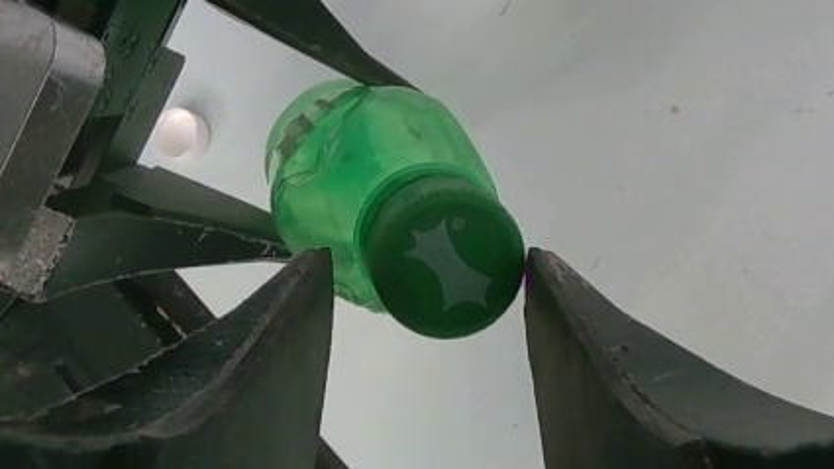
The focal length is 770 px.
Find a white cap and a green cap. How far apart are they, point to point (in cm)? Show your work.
White cap: pixel (181, 134), depth ≈ 45.1 cm
Green cap: pixel (444, 250), depth ≈ 14.3 cm
Offset in the image plane ≈ 15.5 cm
Depth offset = 45.1 − 14.3 = 30.8 cm
Total distance = √(offset in the image plane² + depth offset²) = √(15.5² + 30.8²) = 34.5 cm
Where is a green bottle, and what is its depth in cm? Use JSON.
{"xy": [377, 177], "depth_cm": 16.5}
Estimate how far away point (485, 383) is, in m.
0.386
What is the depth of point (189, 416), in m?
0.071
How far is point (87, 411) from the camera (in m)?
0.073
